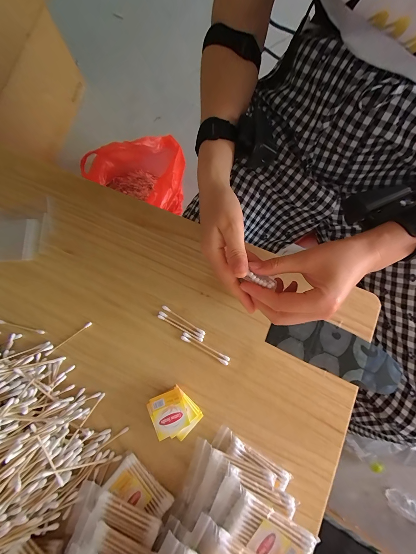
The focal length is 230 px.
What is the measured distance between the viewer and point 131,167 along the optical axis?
102.4 cm

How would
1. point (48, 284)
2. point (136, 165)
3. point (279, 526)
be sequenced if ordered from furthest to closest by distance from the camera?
point (136, 165)
point (48, 284)
point (279, 526)

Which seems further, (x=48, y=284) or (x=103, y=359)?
(x=48, y=284)

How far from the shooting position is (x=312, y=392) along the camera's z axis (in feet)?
0.959

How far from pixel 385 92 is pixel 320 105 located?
69 millimetres

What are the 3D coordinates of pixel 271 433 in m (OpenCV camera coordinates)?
(0.080, 0.197, 0.284)

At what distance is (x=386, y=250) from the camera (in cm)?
22.9

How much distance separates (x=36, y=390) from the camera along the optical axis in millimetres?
276

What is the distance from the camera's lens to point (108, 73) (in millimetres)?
793

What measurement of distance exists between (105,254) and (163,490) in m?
0.317

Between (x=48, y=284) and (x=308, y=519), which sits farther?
(x=48, y=284)

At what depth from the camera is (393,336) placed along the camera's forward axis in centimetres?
33.5

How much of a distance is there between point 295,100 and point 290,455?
468 mm

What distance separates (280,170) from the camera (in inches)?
13.65

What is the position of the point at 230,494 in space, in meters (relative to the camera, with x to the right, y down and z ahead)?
(0.022, 0.214, 0.222)

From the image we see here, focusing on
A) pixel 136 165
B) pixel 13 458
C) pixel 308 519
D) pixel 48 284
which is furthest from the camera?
pixel 136 165

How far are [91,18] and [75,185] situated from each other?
1.818 feet

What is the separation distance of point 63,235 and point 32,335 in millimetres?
157

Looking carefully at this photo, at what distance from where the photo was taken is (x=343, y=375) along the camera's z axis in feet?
0.973

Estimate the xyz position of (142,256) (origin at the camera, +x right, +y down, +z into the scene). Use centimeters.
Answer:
(-10.2, -3.2, 35.4)

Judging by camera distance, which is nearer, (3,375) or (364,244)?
(364,244)

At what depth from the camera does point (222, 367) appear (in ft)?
0.994

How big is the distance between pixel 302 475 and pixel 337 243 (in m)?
0.275
